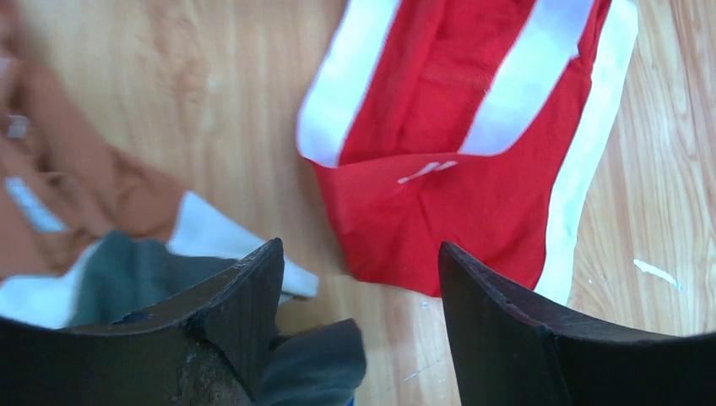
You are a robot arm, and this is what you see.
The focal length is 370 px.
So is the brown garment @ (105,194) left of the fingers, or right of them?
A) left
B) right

A

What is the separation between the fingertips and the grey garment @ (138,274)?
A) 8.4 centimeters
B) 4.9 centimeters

A

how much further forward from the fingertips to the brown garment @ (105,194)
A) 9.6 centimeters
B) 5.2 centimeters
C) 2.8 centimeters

C

